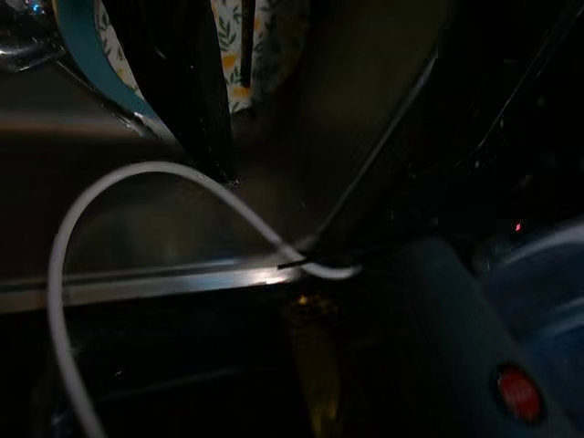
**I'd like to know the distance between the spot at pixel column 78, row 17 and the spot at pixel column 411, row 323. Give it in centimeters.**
37.9 centimeters

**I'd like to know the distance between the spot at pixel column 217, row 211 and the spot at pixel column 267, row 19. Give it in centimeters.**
19.8 centimeters

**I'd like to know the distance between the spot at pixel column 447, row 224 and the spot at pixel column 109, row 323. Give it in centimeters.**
35.7 centimeters

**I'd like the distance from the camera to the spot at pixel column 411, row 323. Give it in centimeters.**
33.9 centimeters

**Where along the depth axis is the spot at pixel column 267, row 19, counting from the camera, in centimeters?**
34.4 centimeters

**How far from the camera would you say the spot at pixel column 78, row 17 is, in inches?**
10.9 inches

